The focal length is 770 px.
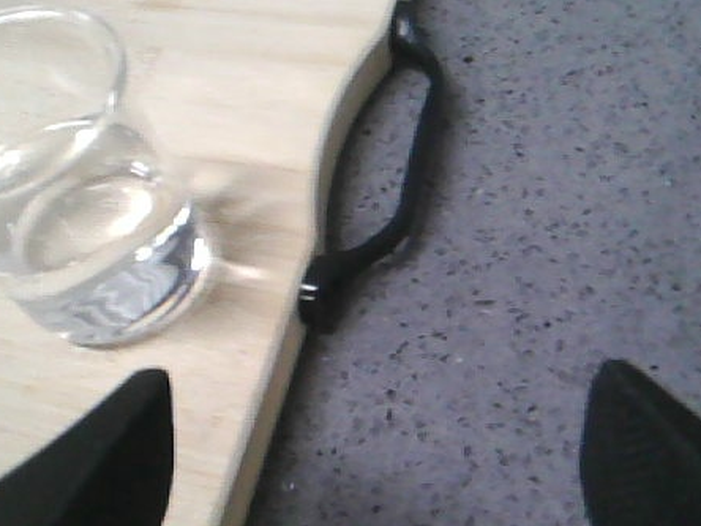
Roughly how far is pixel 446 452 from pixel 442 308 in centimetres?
3.6

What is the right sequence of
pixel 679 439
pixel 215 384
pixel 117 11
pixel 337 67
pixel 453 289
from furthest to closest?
pixel 117 11 → pixel 337 67 → pixel 453 289 → pixel 215 384 → pixel 679 439

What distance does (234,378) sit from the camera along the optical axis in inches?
6.65

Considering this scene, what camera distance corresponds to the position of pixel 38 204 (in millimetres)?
143

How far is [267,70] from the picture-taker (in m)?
0.222

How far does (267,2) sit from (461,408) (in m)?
0.140

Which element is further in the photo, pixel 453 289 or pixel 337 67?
pixel 337 67

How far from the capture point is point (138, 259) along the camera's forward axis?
16.3cm

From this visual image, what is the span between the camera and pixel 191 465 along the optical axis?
0.523ft

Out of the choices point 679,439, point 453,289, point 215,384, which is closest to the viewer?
point 679,439

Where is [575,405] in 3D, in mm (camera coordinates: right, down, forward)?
(50, 32, 173)

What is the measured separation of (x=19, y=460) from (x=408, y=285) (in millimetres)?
94

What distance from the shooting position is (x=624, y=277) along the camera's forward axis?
189 millimetres

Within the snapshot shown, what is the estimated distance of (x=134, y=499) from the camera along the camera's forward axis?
98mm

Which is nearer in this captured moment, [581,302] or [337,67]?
[581,302]

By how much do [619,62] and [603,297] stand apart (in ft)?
0.277

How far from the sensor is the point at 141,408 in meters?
0.100

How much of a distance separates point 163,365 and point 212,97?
8.3 cm

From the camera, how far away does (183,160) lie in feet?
0.677

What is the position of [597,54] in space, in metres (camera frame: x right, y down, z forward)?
(0.077, -0.065, 0.233)

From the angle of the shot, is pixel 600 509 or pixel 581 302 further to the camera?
pixel 581 302

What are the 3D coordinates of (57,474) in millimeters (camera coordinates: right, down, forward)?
(-31, 22, 86)
